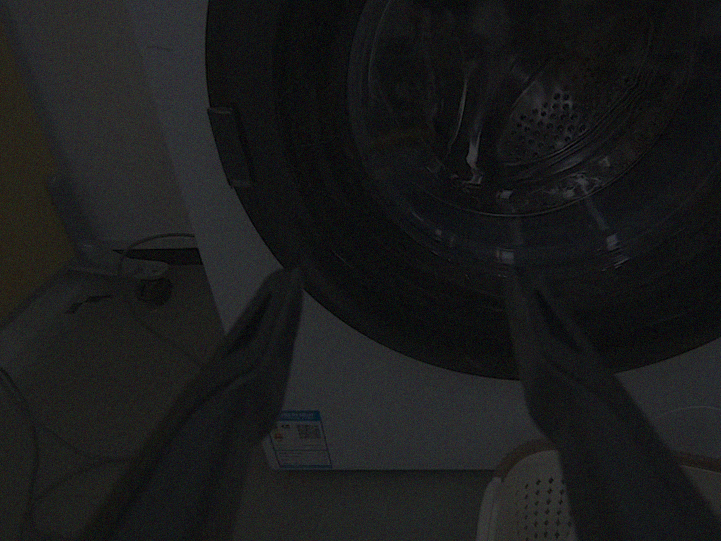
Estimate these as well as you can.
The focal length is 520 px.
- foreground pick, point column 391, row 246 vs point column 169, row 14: point column 169, row 14
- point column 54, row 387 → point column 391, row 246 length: 29.4 inches
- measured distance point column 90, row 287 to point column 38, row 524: 22.5 inches
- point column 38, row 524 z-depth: 27.5 inches
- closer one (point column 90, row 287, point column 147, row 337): point column 147, row 337
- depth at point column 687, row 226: 15.6 inches
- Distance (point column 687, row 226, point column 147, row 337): 35.8 inches
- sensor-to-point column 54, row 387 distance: 36.1 inches
